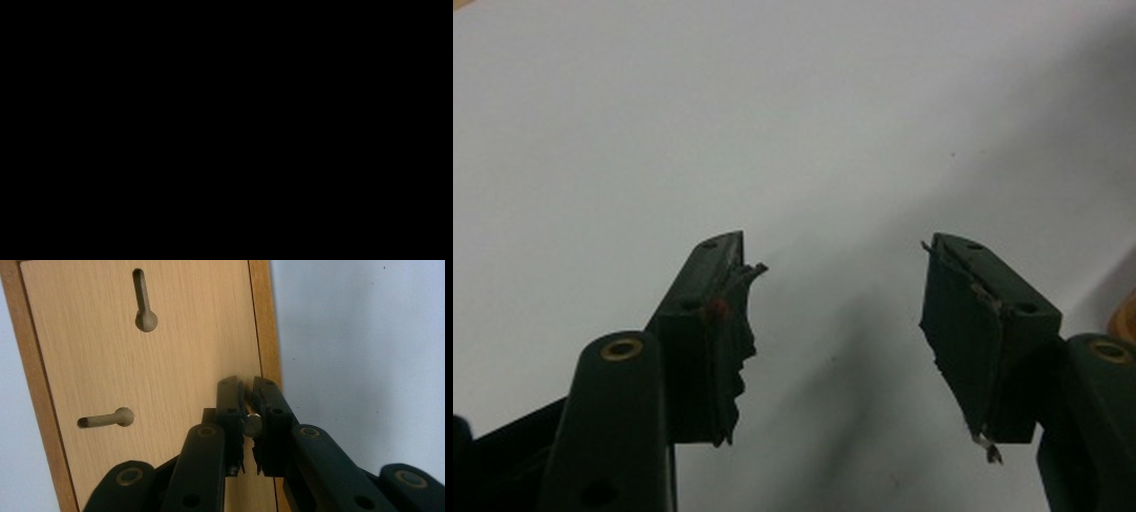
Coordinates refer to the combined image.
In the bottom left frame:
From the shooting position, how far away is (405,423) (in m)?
0.134

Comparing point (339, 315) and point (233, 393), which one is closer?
point (233, 393)

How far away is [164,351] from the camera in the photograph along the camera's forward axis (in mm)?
125

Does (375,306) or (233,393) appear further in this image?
(375,306)

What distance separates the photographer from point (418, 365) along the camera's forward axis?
0.130 metres

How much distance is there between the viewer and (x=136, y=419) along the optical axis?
0.129 metres

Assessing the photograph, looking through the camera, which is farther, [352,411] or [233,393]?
[352,411]

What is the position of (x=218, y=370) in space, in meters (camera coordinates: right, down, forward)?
(-0.002, -0.008, 0.128)

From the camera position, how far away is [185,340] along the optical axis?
125mm

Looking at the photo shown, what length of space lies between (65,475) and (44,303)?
95 mm

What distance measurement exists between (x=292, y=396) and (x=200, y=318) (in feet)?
0.220

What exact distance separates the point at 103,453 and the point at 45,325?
0.251ft

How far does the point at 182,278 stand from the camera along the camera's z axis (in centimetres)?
12.0

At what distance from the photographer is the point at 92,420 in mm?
128

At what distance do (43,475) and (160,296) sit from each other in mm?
123

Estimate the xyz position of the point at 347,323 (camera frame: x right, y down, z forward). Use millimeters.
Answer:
(70, -34, 126)

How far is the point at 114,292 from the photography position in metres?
0.120
